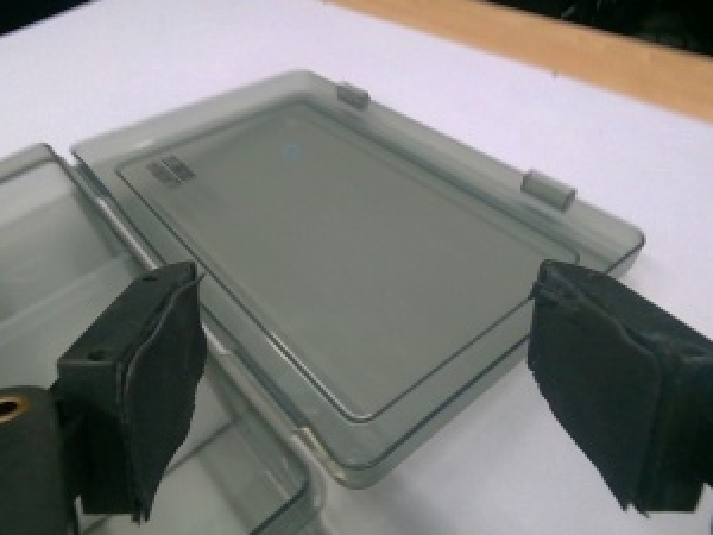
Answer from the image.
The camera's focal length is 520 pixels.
Q: Along the viewing direction, how far away is the surface at column 169, row 288?
A) 4.0 cm B) 8.5 cm
A: B
Q: Give me the depth of the surface at column 376, row 312.
A) 18.4 cm B) 12.4 cm
A: A
Q: Checking: how far is the surface at column 153, row 27 from my camera right now?
A) 39.5 cm B) 19.6 cm
A: A
Q: Length of the straight line joining the surface at column 169, row 288 and the surface at column 376, row 312?
A) 10.7 cm B) 5.2 cm
A: A
Q: Looking at this photo, would you say the surface at column 181, row 298 is nearer to the camera than the surface at column 495, row 96?
A) Yes B) No
A: A
Q: How far off is the surface at column 495, row 96 from the surface at column 360, row 122?
A) 4.1 cm B) 2.2 cm C) 7.4 cm
A: C
